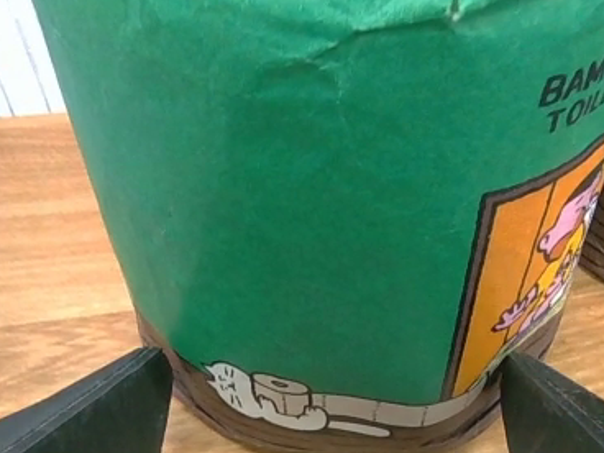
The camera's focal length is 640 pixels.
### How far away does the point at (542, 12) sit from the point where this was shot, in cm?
Depth: 7.0 centimetres.

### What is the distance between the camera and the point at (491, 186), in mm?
85 millimetres or so.

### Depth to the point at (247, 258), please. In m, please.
0.096 metres, roughly.

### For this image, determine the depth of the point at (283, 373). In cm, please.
Looks like 11.6 centimetres.

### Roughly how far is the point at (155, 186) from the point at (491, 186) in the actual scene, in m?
They're about 0.046 metres apart.

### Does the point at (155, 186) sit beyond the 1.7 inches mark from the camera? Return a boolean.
True

